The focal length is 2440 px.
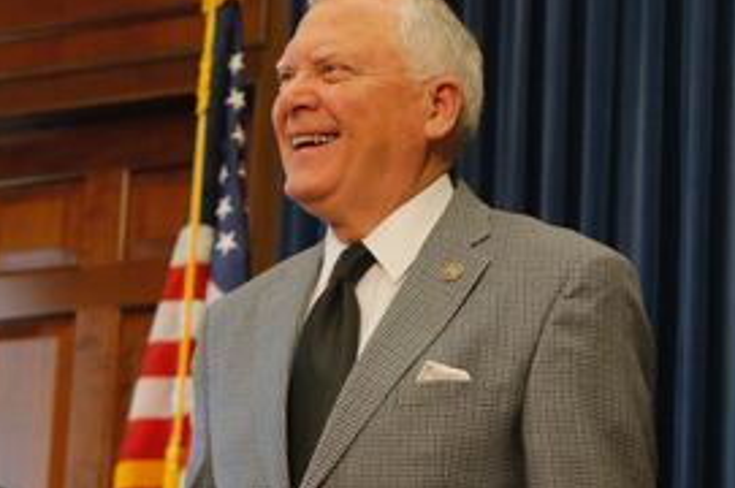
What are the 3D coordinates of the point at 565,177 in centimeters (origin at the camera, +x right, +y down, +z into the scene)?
(44, -15, 547)

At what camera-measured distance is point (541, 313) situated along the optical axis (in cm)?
291

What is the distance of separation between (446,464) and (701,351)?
237 centimetres

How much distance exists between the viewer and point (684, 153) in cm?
529

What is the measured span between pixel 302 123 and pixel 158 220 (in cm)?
321

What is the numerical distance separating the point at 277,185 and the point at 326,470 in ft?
10.6

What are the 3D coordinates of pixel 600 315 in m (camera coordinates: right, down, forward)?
(0.28, 0.09, 2.92)

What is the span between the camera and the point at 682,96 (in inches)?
211

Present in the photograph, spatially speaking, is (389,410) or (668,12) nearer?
(389,410)

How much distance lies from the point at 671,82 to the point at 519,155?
0.39 m

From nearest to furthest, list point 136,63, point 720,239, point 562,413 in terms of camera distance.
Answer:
point 562,413
point 720,239
point 136,63

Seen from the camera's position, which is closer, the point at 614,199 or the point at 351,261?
the point at 351,261

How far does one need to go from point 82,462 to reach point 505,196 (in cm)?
146

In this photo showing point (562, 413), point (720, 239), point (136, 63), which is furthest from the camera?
point (136, 63)

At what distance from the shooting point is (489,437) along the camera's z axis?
2838 millimetres

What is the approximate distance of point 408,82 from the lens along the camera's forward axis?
3.24 meters

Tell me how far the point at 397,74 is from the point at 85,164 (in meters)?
3.41

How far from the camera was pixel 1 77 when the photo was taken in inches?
260

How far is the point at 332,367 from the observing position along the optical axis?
2983mm

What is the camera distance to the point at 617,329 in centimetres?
293

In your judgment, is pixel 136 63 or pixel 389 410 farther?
pixel 136 63

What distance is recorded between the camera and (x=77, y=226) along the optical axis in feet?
21.4

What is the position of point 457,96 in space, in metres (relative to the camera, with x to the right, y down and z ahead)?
(0.12, -0.20, 3.28)
